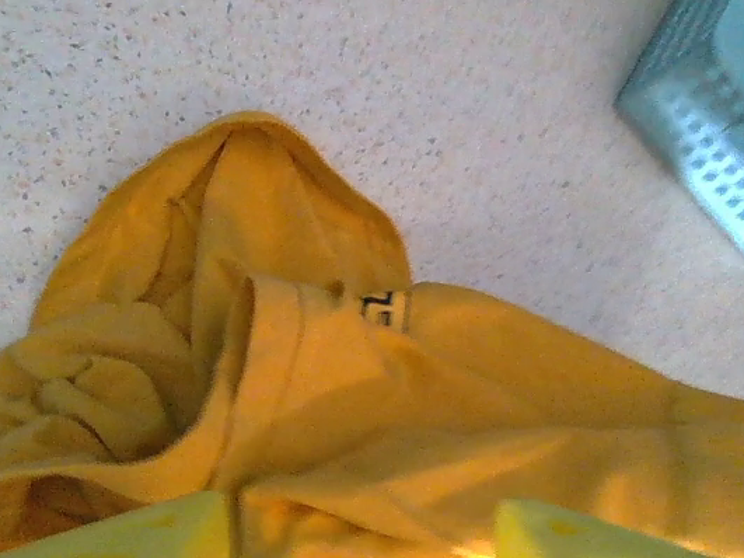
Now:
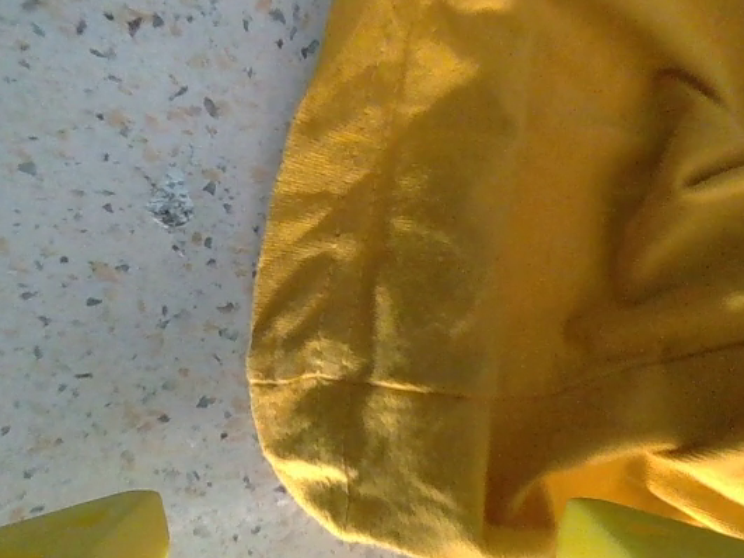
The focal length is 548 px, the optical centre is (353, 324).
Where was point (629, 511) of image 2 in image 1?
on the gripper
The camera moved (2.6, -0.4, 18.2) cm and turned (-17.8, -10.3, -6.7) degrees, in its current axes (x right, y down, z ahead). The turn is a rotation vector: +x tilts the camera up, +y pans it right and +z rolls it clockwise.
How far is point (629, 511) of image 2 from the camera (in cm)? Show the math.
In image 1: it moves with the camera, so can't triangulate
Depth by eye ≈ 8.3 cm
